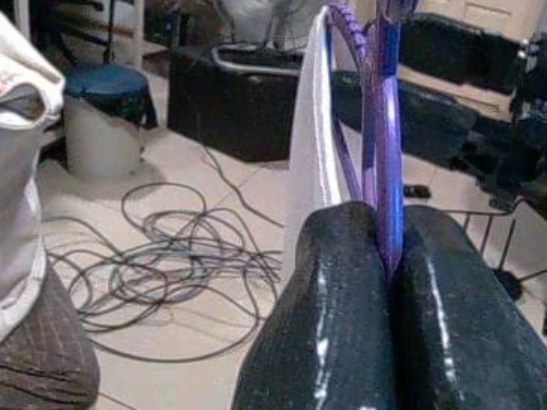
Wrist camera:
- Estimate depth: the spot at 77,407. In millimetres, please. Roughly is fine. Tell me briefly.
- It's about 704 millimetres away.
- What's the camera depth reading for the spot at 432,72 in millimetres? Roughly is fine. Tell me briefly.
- I'd estimate 247 millimetres.
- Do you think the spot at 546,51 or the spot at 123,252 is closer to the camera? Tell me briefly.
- The spot at 546,51, it seems.
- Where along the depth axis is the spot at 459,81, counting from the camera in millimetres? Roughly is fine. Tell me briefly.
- Looks like 246 millimetres.
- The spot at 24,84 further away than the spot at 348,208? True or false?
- true
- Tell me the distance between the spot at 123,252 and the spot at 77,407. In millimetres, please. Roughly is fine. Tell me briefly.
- My estimate is 887 millimetres.
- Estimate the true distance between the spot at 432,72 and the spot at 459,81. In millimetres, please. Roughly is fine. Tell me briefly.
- Approximately 12 millimetres.
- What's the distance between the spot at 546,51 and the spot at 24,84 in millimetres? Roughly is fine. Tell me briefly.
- My estimate is 511 millimetres.
